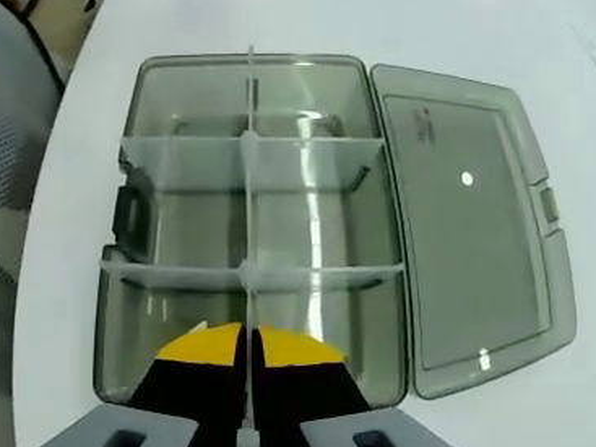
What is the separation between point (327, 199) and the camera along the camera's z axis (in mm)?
181

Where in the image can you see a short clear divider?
(250, 304)

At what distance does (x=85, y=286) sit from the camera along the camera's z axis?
0.498 feet

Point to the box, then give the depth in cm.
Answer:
(119,264), 11.1 cm

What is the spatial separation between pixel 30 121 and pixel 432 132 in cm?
25.4

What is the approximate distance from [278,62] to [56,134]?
0.150m

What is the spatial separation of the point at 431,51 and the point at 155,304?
0.838 ft

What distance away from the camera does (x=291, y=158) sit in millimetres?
147

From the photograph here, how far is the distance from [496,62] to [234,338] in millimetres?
288

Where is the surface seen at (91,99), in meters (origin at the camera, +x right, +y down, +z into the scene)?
(-0.135, -0.079, 0.187)

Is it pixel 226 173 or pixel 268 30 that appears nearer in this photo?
pixel 226 173

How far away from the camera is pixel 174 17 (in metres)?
0.217

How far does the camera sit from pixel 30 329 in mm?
139

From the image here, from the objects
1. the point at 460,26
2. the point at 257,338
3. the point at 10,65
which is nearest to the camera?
the point at 257,338

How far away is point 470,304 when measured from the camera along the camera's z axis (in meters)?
0.146

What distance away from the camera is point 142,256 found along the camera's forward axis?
144 mm

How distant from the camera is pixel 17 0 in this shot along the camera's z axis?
0.986 meters

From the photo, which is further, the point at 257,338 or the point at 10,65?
the point at 10,65

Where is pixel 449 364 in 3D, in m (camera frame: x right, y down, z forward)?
(0.067, 0.063, 0.132)
